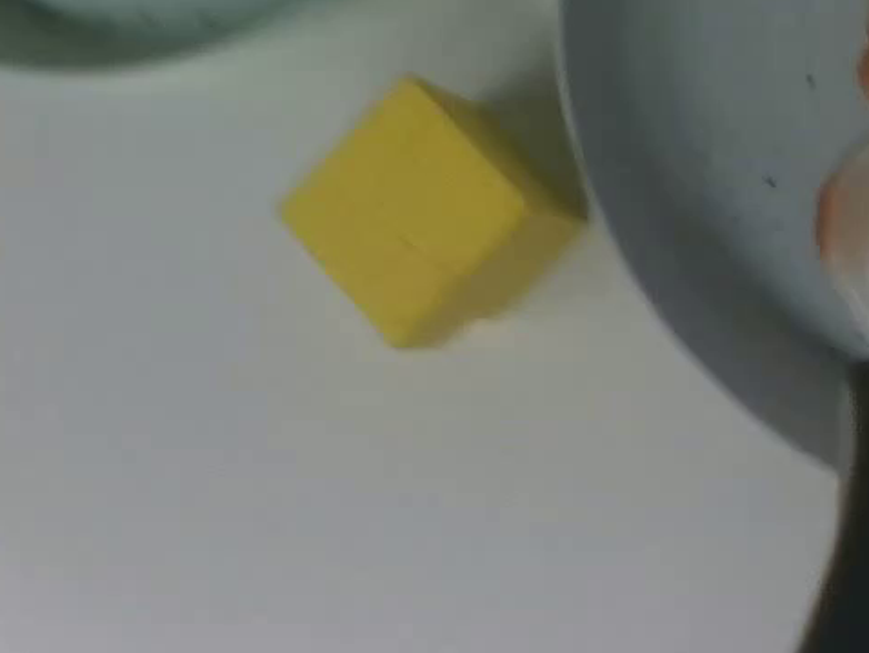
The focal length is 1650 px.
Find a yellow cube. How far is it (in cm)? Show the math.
Location: (433, 226)
Edges: (349, 134), (508, 304)
Apparent size = sqrt((508 - 349)**2 + (304 - 134)**2) = 233 px
True size ~ 4.2 cm
Depth = focal length * true size / apparent size = 1650 * 4.2 / 233 = 29.7 cm
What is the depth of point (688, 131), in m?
0.31
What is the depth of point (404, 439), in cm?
31.5
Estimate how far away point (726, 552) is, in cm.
29.3
